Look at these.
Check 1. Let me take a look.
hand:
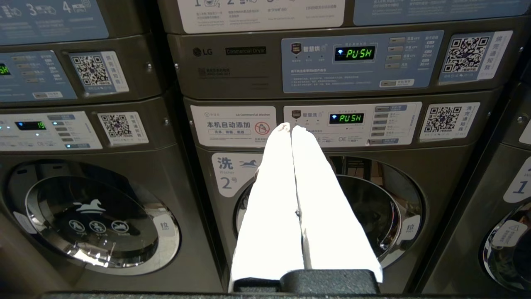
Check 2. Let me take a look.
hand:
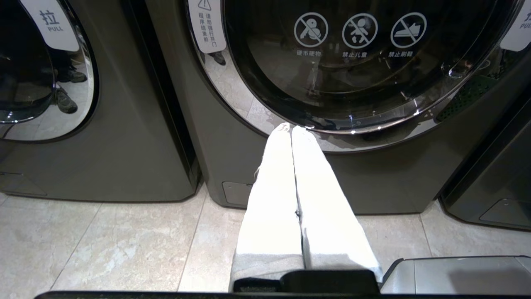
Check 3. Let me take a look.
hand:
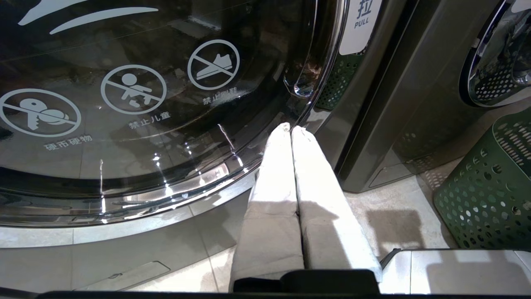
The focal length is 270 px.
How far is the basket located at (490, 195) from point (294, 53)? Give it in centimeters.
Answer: 55.3 cm or so.
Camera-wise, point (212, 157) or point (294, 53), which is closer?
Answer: It looks like point (294, 53) is nearer.
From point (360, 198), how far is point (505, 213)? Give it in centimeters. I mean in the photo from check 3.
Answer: Estimated: 32.4 cm.
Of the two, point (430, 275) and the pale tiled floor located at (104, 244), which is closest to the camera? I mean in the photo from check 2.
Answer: That's point (430, 275).
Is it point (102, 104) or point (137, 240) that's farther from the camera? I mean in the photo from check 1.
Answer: My answer is point (137, 240).
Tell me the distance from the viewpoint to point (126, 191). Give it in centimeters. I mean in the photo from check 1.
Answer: 77.2 cm, roughly.
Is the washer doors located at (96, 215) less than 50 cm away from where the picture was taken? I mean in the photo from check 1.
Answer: no
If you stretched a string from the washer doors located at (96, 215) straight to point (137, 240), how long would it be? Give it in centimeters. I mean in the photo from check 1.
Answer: 15.1 cm
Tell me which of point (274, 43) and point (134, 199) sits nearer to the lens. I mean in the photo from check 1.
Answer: The closer one is point (274, 43).
